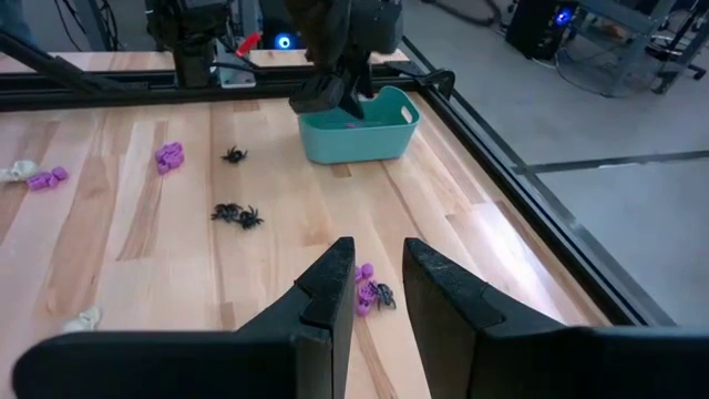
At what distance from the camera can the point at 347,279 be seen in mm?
79

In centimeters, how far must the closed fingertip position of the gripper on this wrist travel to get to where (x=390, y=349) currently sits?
21.7

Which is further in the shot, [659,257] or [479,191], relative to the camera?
[659,257]

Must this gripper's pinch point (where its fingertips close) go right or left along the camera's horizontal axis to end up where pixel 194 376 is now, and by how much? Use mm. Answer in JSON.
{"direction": "left", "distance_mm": 26}

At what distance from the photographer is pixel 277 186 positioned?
1.388 ft

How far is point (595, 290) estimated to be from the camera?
1.157 feet

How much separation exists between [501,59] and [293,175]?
3232 mm

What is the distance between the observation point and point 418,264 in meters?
0.09

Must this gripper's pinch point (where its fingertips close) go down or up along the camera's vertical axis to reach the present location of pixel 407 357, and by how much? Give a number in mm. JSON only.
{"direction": "down", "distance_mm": 112}

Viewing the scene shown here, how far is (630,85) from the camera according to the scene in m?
2.93

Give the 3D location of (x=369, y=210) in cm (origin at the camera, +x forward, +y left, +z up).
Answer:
(41.2, -1.9, -1.4)

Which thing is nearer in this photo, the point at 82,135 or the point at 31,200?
the point at 31,200

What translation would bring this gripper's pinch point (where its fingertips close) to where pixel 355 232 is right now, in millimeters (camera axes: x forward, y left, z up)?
(277, 8, -18)

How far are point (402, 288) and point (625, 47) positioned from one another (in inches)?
140.16

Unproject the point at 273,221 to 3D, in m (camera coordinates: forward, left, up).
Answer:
(0.384, 0.084, -0.025)

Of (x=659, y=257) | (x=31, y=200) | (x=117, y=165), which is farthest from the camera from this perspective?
(x=659, y=257)

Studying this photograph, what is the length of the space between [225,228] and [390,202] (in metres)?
0.18

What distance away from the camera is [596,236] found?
1.65 meters

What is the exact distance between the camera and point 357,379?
0.28 m

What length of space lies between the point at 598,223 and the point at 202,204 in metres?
1.89

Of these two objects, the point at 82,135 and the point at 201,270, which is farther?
the point at 82,135

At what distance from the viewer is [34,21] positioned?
1339 millimetres

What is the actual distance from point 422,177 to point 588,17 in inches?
140.34

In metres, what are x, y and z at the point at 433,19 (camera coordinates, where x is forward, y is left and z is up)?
(3.733, -0.842, 1.849)

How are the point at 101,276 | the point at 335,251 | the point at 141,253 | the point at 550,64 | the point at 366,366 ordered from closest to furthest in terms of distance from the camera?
the point at 335,251 < the point at 366,366 < the point at 101,276 < the point at 141,253 < the point at 550,64

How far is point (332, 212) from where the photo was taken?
403 millimetres

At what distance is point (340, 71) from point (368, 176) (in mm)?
131
